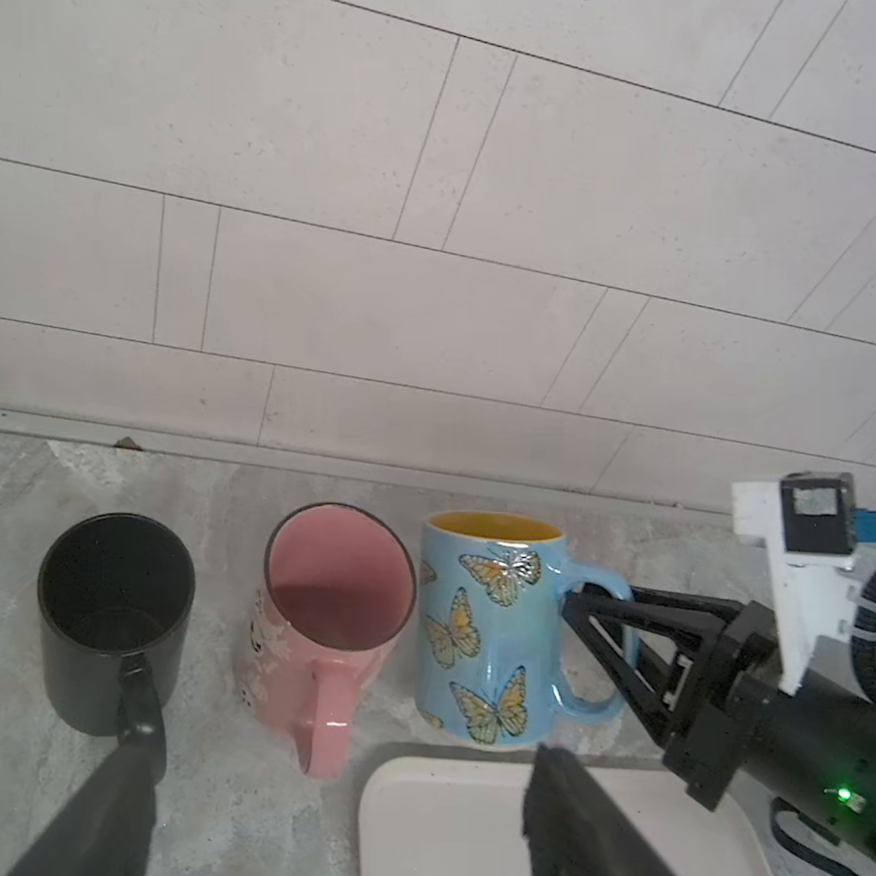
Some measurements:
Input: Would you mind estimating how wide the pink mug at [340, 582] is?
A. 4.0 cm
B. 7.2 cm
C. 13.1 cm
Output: B
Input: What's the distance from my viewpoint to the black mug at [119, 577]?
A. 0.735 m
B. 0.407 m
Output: B
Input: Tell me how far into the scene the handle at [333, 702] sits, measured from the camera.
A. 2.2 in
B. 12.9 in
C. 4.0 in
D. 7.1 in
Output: B
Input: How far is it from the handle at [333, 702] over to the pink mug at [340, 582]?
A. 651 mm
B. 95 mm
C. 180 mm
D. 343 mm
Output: B
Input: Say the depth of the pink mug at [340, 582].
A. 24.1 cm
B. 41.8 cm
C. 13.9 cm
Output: B
